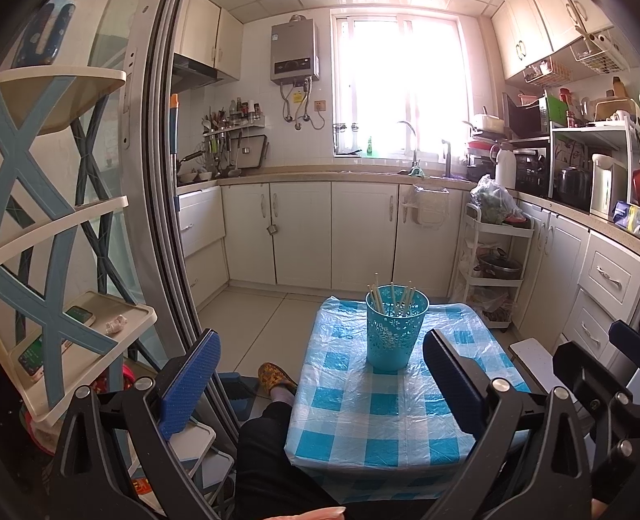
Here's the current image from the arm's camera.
Q: What is the distance between the camera and the blue-and-white checked cover located at <387, 407>? Tell me briefly.
A: Looks like 406 mm.
Q: I'd like the distance from the camera to the teal perforated cup located at <394, 328>. Tell me briefly.
A: Depth: 447 mm.
Q: How far from the camera would you say the point at <483, 197> is? Tell me briefly.
A: Its depth is about 979 mm.
